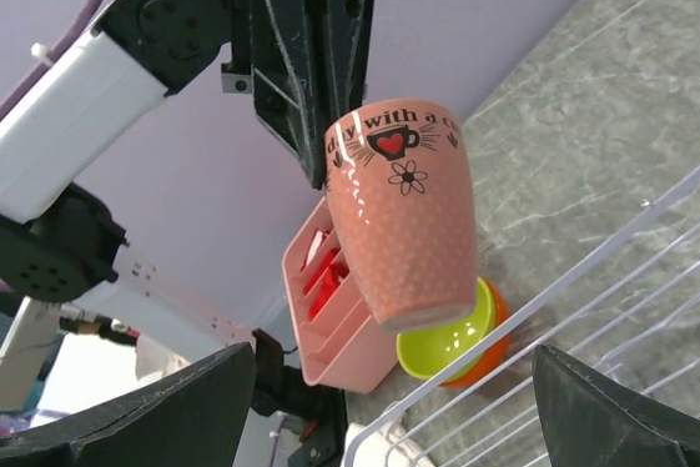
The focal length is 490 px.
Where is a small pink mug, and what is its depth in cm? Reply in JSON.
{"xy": [401, 195], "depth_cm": 19.4}
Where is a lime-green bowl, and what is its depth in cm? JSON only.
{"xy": [426, 351], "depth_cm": 49.3}
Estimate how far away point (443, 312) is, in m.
0.201
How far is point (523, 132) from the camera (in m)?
0.596
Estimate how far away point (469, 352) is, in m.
0.363
